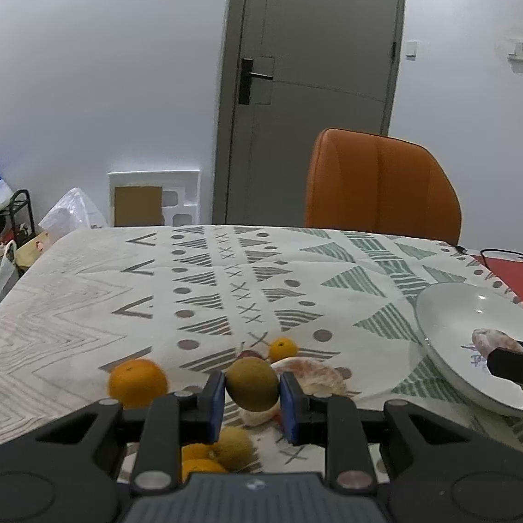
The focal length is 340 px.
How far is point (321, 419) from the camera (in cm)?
10.2
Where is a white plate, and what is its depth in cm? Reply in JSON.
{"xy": [448, 309], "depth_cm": 35.6}
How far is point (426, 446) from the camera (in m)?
0.066
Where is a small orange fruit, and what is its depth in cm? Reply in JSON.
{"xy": [281, 347], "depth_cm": 28.5}
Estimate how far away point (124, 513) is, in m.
0.049
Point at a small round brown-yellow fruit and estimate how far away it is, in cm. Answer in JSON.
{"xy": [251, 376], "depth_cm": 14.1}
